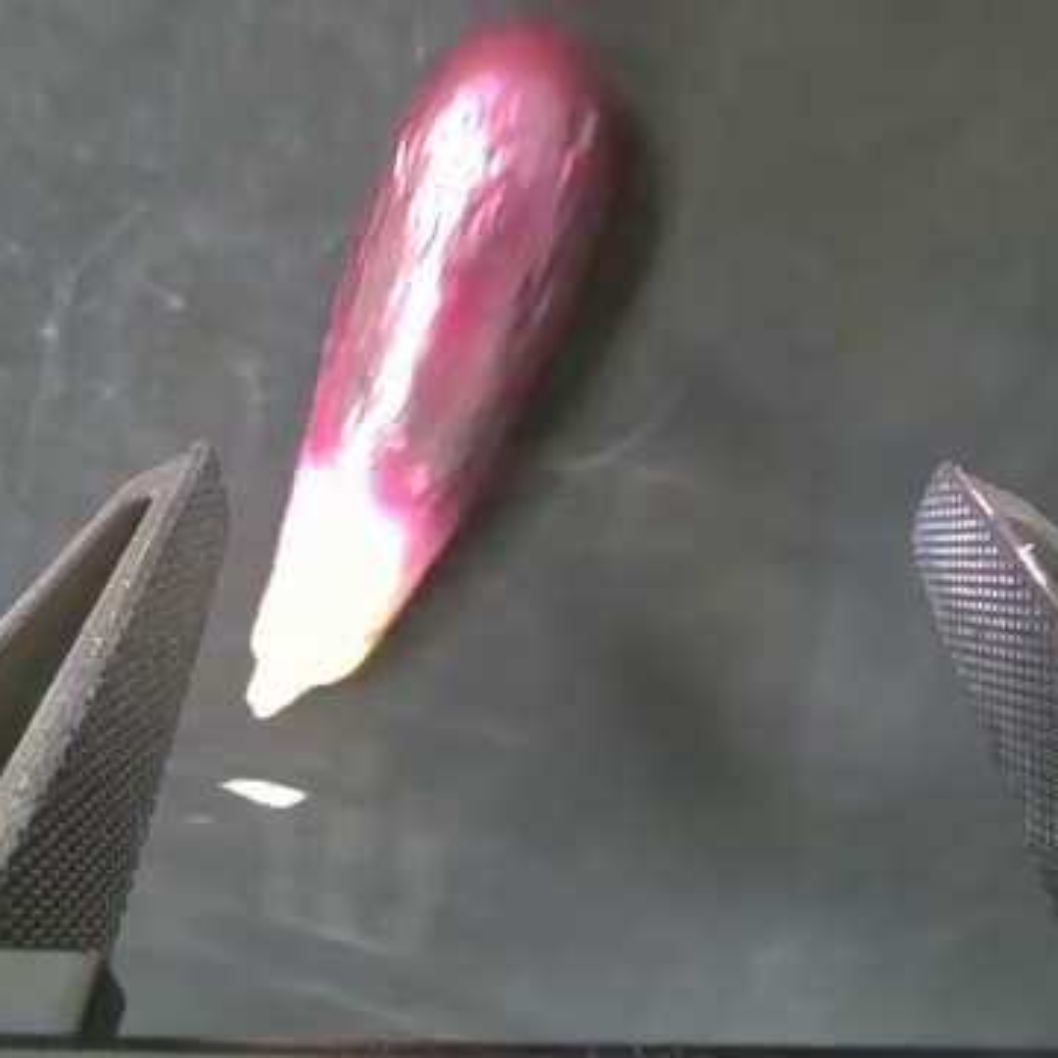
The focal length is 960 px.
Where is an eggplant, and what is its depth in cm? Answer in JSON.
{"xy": [468, 251], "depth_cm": 17.4}
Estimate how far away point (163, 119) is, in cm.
21.5
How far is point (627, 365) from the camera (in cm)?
21.0
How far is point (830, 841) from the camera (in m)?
0.230
